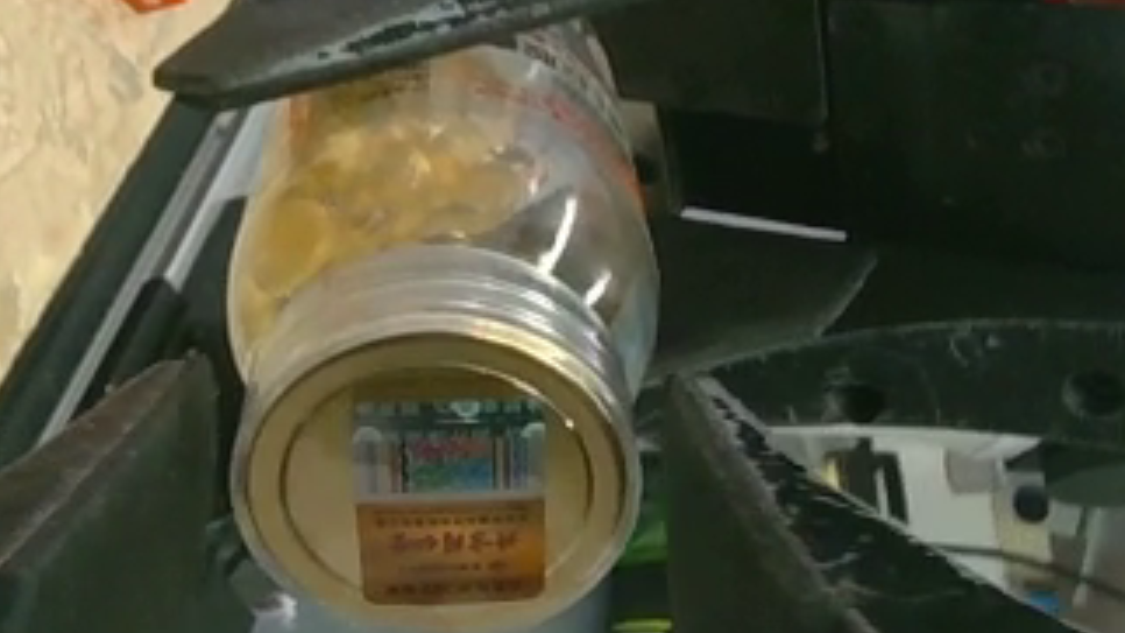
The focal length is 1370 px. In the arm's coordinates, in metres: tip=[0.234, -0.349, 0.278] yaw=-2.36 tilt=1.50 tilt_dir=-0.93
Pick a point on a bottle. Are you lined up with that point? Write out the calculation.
Bottle: at (441, 264)
Going straight down, the gripper lands: left of the picture
Gap right in the picture ~ -0.019 m (as if seen from straight overhead; perspective puts the point's pixel right of the landing spot)
Gap up in the picture ~ 0.005 m
Picture right, in the arm's axes = (cos(yaw), sin(yaw)) = (cos(-2.36), sin(-2.36)) = (-0.710, -0.704)
Picture up, in the arm's axes = (-sin(yaw), cos(yaw)) = (0.704, -0.710)
Move = gap right * picture right + gap up * picture up = -0.019 * (-0.710, -0.704) + 0.005 * (0.704, -0.710) = (0.017, 0.010) m
New position = tip + move = (0.234, -0.349) + (0.017, 0.010) = (0.251, -0.339) m
Length of the move = sqrt(0.017**2 + 0.010**2) = 0.01972 m
Lined up (within 0.02 m)? 0.01972 < 0.02, so yes
